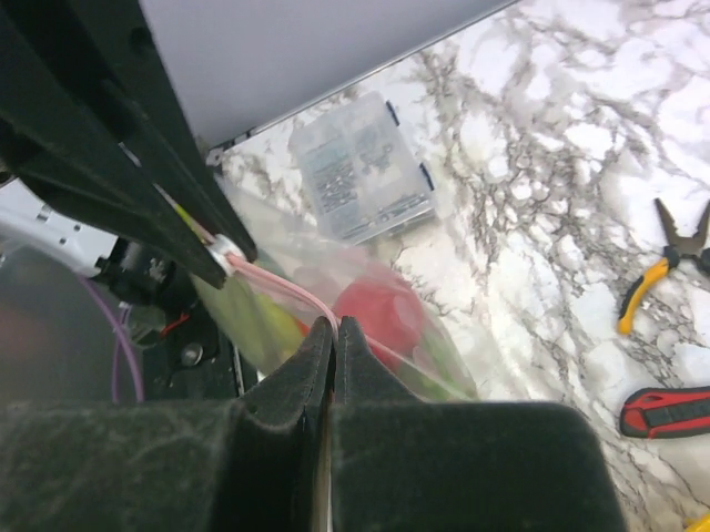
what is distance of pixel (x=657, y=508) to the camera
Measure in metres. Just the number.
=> 0.338
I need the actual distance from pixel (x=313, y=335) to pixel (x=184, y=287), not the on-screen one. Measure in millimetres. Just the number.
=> 473
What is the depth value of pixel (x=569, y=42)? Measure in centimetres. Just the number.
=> 55.8
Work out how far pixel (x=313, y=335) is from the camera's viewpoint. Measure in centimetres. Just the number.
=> 12.2
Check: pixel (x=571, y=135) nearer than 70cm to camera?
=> yes
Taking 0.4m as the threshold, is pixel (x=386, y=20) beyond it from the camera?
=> yes
